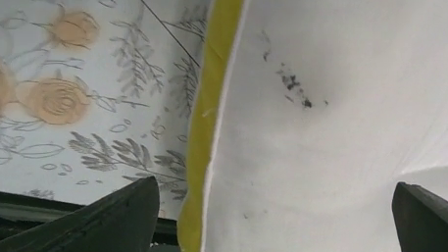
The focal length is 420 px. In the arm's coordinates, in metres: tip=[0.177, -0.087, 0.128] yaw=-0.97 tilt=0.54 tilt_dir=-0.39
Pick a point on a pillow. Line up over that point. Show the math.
Pillow: at (421, 20)
Spot straight below the gripper: (220, 117)
Gap right in the picture ~ 0.071 m
Gap up in the picture ~ 0.046 m
Picture right, in the arm's axes = (cos(yaw), sin(yaw)) = (cos(-0.97), sin(-0.97)) = (0.565, -0.825)
Picture up, in the arm's axes = (-sin(yaw), cos(yaw)) = (0.825, 0.565)
Move = gap right * picture right + gap up * picture up = 0.071 * (0.565, -0.825) + 0.046 * (0.825, 0.565) = (0.078, -0.033) m
Goal = tip + move = (0.177, -0.087) + (0.078, -0.033) = (0.255, -0.120) m
Length of the move = sqrt(0.078**2 + (-0.033)**2) = 0.085 m
Lined up before moving (within 0.02 m)? 0.085 >= 0.02, so no
